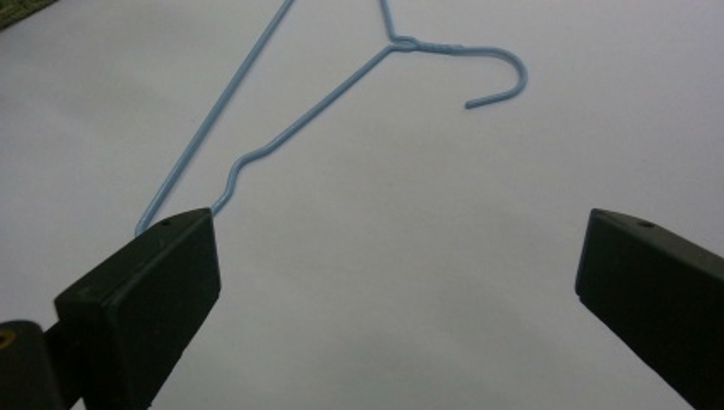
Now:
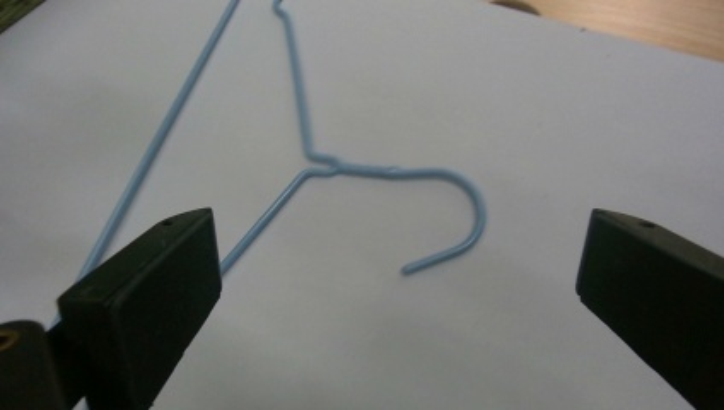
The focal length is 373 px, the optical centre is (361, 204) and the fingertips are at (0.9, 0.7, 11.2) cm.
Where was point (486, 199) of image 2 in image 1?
[528, 68]
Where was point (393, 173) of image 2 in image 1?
[458, 49]
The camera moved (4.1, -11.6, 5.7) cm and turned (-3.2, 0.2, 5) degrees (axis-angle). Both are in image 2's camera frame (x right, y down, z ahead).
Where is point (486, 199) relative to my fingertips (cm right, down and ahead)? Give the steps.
Same point in image 1: (528, 68)
Lens distortion: small
Without the rotation = (528, 68) rotated by (3.2, -0.2, -5) degrees = (517, 30)
Parallax in y = 30 − 199 = -169 px
Pixels from centre = 30 − 204 = -174 px
Depth = (focal length × move down − pixels from centre × move ahead) / parallax = (373 × (-11.6) − (-174) × 5.7) / (-169) = (-4326.8 − (-991.8)) / (-169) = -3335 / (-169) = 19.7 cm
Right of the camera = (x − centre x) × depth / focal length = (486 − 361) × 19.7 / 373 = 6.6 cm
Down from the camera = (y − centre y) × depth / focal length = (199 − 204) × 19.7 / 373 = -0.3 cm
Offset = (right, down, depth) − fingertips = (6.6, -0.3, 19.7) − (0.9, 0.7, 11.2) = (5.7, -1.0, 8.5) cm
Is that point where the fingertips would close? no
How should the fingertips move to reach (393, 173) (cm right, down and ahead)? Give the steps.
Same point in image 1: (458, 49)
Lens distortion: small
Without the rotation = (458, 49) rotated by (3.2, -0.2, -5) degrees = (444, 16)
Parallax in y = 16 − 173 = -157 px
Pixels from centre = 16 − 204 = -188 px
Depth = (focal length × move down − pixels from centre × move ahead) / parallax = (373 × (-11.6) − (-188) × 5.7) / (-157) = (-4326.8 − (-1071.6)) / (-157) = -3255.2 / (-157) = 20.7 cm
Right of the camera = (x − centre x) × depth / focal length = (393 − 361) × 20.7 / 373 = 1.8 cm
Down from the camera = (y − centre y) × depth / focal length = (173 − 204) × 20.7 / 373 = -1.7 cm
Offset = (right, down, depth) − fingertips = (1.8, -1.7, 20.7) − (0.9, 0.7, 11.2) = (0.9, -2.4, 9.5) cm
Is that point where the fingertips would close? no
